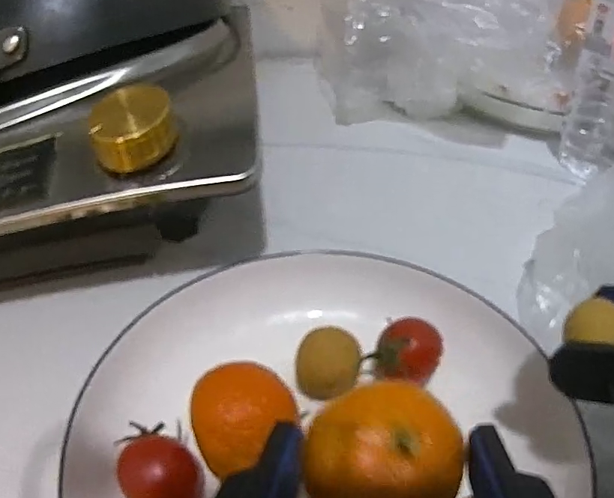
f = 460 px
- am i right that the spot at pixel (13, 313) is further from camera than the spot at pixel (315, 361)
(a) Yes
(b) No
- a
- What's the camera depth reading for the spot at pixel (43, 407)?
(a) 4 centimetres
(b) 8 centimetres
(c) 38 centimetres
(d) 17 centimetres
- d
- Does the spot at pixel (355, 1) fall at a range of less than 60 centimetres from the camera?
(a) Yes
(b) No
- a
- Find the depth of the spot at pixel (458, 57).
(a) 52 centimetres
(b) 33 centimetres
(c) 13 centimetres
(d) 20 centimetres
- b
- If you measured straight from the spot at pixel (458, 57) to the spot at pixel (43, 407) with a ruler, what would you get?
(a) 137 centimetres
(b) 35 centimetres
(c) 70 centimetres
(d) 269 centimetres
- b
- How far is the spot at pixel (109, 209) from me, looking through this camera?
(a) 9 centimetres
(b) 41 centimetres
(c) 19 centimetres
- c
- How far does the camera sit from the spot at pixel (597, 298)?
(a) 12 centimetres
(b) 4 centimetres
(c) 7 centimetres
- a
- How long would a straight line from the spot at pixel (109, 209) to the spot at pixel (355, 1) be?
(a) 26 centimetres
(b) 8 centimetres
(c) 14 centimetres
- a
